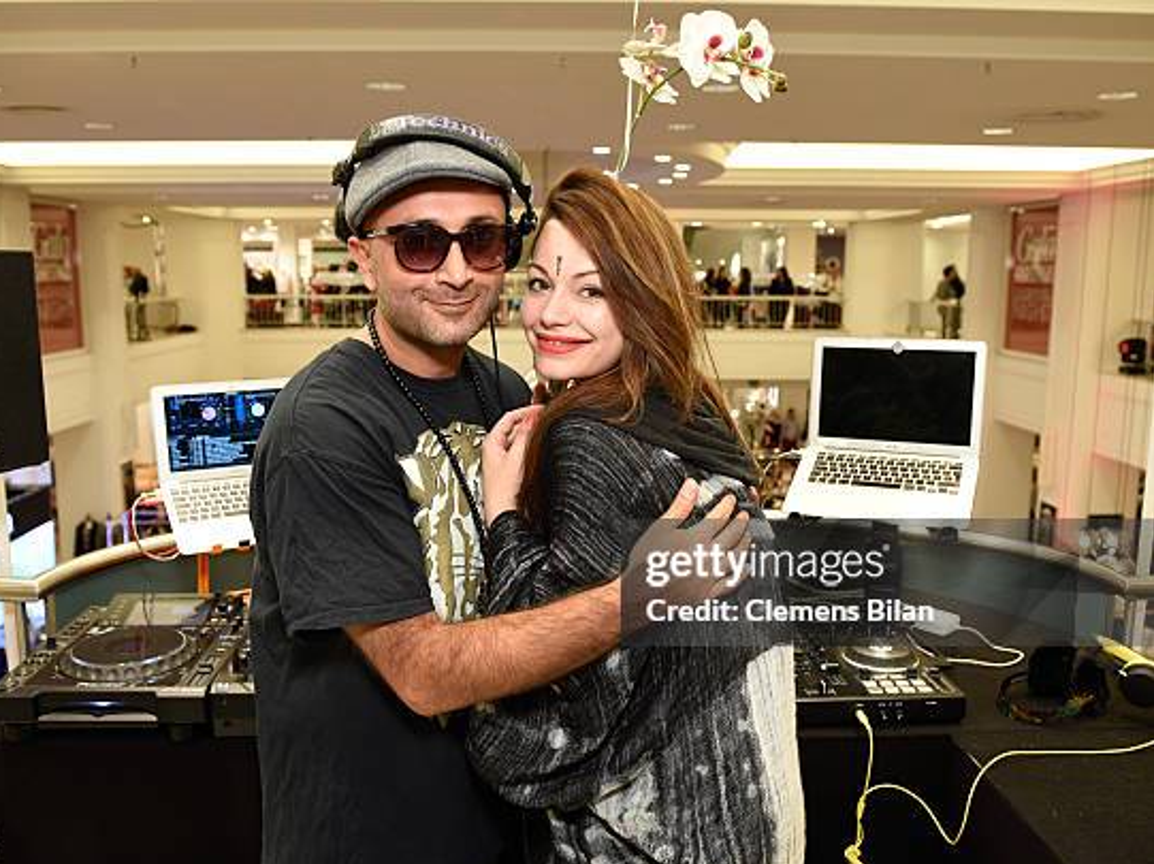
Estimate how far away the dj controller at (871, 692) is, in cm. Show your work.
Opposite edges: (796, 690), (962, 692)
Real size ≈ 33.1 cm
Apparent size = √((962 - 796)² + (692 - 690)²) = 166 px
Focal length ≈ 1010 px
Depth = focal length · real size / apparent size = 1010 · 33.1 / 166 = 201.4 cm
